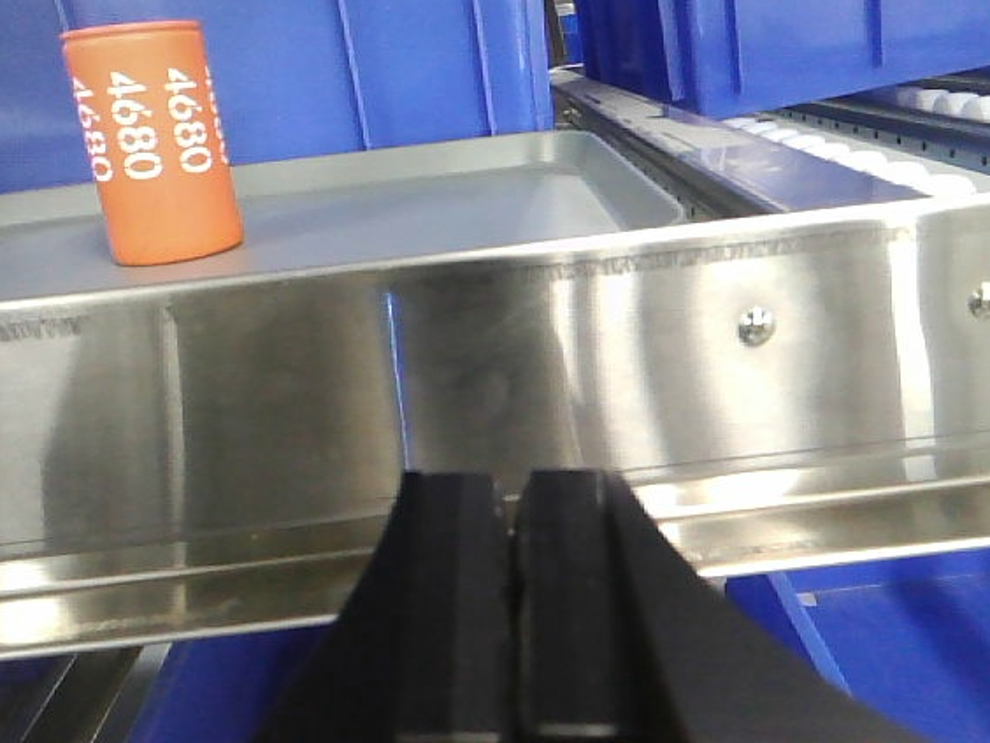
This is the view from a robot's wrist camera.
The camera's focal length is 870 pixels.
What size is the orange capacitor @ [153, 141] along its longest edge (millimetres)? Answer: It comes to about 81 millimetres.
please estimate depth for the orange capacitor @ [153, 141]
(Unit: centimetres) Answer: Its depth is about 30 centimetres.
